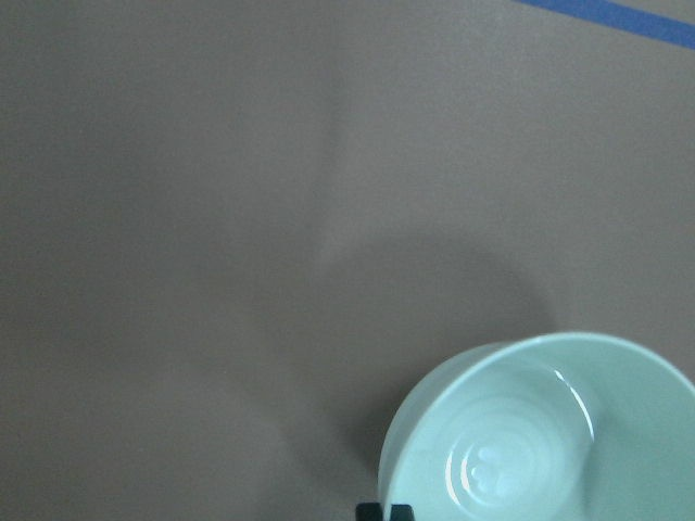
**What's the spatial distance between point (138, 491) and point (152, 279) in cm?**
8.3 cm

**Camera-to-point (80, 371) range in cm?**
19.0 cm

**Tell me the distance from the viewpoint to point (152, 279). Use cm.**
19.1 cm

**Estimate the real-world distance between point (341, 84) and point (80, 371). Use cm.**
14.8 cm

